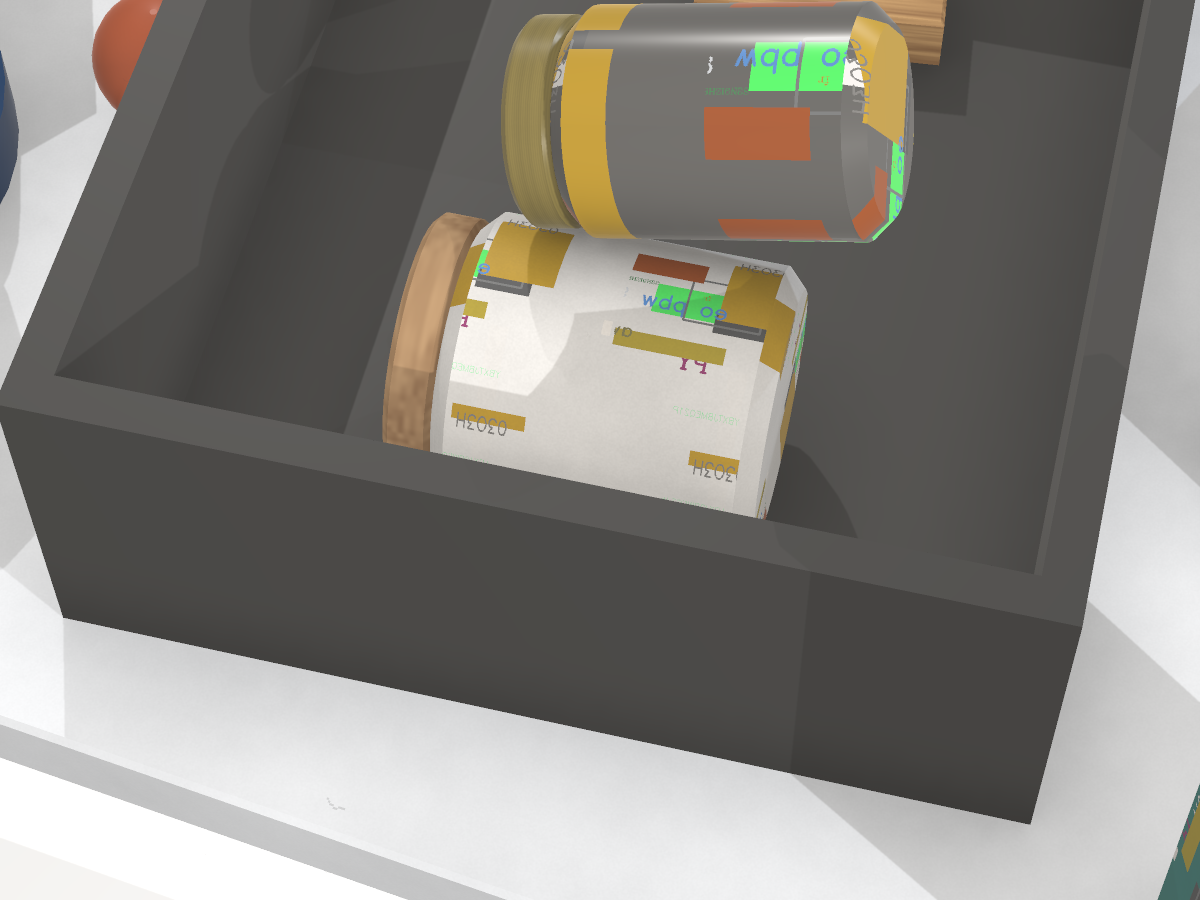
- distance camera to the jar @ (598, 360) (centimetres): 87
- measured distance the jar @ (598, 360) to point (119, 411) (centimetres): 14
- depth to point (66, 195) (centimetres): 102
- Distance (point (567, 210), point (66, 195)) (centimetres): 22
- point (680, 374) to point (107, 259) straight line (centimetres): 17
